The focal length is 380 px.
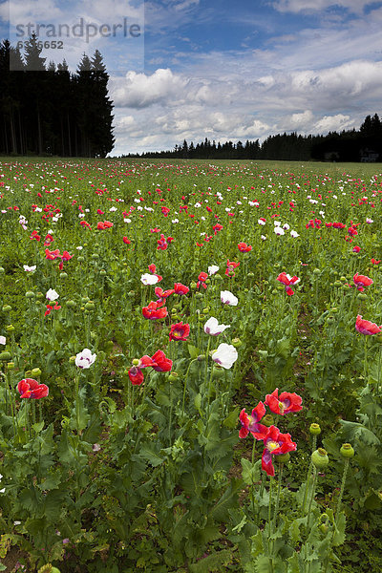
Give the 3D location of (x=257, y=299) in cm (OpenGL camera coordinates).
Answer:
(79, -15, -450)

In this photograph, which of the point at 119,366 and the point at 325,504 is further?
the point at 119,366

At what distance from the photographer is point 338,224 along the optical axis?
5.28 meters

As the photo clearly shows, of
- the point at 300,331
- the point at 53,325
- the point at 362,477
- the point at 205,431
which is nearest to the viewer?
the point at 205,431

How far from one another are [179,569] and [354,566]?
92cm

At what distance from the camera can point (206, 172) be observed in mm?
18984

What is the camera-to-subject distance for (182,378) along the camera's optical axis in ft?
7.51

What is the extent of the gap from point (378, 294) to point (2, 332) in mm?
4067

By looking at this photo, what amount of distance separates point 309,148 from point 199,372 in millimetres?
85824

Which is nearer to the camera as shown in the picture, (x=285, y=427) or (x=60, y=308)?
(x=285, y=427)

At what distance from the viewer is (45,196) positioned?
973cm

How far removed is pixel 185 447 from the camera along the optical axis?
1.99 metres

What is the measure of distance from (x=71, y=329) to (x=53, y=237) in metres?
3.27

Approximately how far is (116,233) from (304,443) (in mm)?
5764

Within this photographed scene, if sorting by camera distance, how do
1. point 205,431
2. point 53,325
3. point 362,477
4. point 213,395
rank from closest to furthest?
point 205,431 < point 362,477 < point 213,395 < point 53,325

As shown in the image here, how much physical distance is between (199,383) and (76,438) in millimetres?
803

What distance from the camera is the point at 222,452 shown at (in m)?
1.80

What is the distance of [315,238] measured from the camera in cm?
716

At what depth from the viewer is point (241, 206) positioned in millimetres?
10180

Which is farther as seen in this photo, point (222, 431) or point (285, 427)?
point (285, 427)

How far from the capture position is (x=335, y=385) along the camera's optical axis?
9.91ft

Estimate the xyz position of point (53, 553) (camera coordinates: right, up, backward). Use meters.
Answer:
(-0.65, -1.27, -1.80)

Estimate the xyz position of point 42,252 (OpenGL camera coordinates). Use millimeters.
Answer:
(-2131, 487, -5426)
